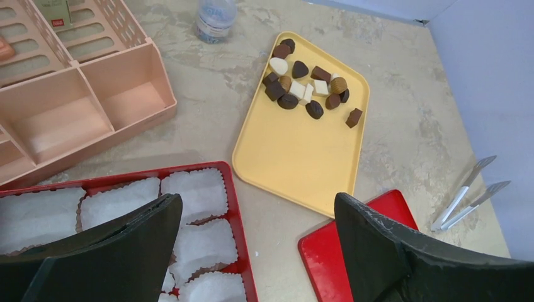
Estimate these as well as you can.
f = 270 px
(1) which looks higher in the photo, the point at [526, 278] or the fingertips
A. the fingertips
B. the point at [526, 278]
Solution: A
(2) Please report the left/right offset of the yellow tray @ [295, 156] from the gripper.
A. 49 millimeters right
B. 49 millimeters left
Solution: A
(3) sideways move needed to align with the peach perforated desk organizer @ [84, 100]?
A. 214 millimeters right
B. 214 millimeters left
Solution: B
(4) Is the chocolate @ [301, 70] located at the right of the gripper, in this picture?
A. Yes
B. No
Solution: A
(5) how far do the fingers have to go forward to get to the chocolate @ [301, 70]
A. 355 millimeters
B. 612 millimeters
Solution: A
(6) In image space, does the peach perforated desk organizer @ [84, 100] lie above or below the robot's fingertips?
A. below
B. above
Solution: B
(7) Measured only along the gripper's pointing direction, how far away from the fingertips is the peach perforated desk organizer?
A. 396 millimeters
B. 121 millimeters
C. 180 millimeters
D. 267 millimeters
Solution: C
